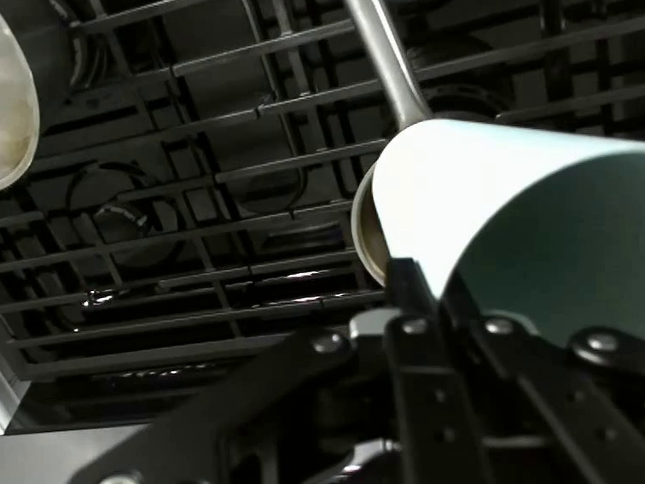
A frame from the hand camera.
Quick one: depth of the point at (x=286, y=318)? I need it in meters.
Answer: 0.685 m
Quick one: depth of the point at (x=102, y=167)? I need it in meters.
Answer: 0.630 m
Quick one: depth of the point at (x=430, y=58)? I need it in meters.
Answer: 0.521 m
